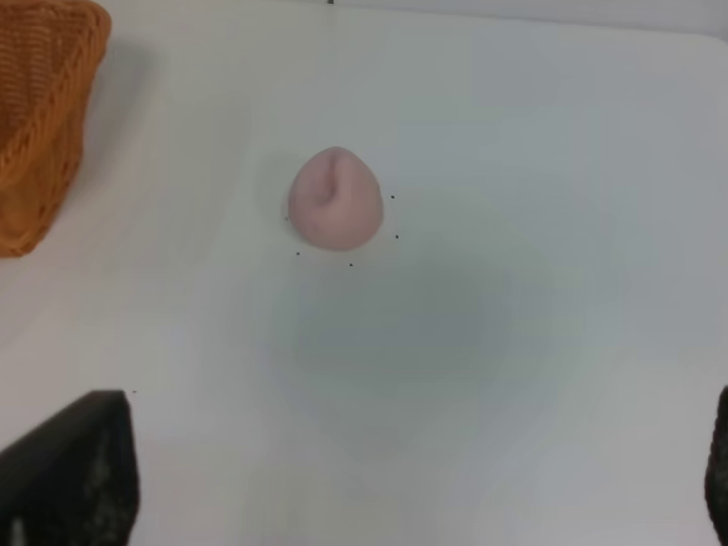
**Question:** How much lateral travel brings the tool tip in line with the peach near (336, 199)? Report lengths in cm.
**Answer:** 3.2 cm to the left

**Question:** Along the approach axis only, how far from the fingertips to the peach near (336, 199)? Report lengths in cm.
**Answer:** About 35.4 cm

